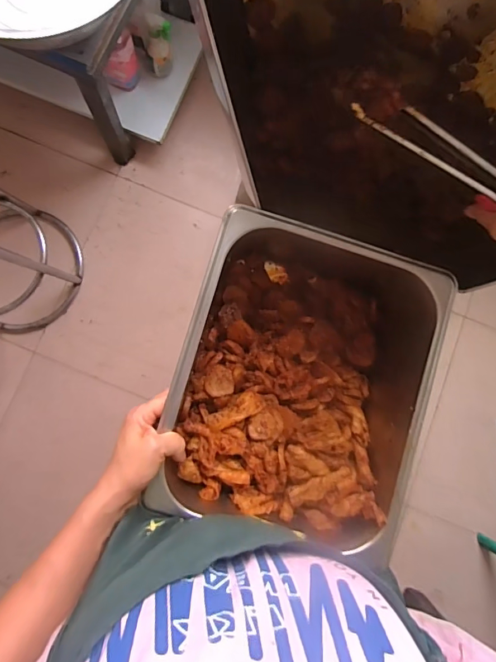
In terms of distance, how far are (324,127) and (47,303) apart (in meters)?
0.975

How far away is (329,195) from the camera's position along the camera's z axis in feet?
2.010

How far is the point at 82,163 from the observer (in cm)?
125.5

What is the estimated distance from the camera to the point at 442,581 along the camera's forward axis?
1.356 meters

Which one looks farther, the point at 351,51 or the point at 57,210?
the point at 57,210

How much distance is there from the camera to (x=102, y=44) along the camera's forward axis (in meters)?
0.797

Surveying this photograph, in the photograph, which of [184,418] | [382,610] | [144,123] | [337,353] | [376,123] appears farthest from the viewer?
[144,123]

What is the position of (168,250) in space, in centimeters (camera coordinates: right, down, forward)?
(-25.6, -26.4, 135.2)

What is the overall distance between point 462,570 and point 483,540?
0.103m

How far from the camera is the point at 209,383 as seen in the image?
0.512 metres

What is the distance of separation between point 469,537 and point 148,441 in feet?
4.178

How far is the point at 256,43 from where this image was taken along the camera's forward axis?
0.536 meters

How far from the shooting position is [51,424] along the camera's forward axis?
4.027 ft

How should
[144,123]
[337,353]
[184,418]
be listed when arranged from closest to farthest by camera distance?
[184,418] → [337,353] → [144,123]

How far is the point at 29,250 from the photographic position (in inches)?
52.75

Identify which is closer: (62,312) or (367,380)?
(367,380)

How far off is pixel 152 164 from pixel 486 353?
1.169 m

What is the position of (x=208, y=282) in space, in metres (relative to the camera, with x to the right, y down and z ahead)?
(-0.042, -0.053, 0.442)

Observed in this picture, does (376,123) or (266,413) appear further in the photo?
(266,413)

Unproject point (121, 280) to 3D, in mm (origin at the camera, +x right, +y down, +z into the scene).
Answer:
(-394, -162, 1310)

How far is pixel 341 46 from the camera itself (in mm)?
573

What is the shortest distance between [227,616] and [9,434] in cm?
119.7

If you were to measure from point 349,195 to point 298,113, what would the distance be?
0.137 m
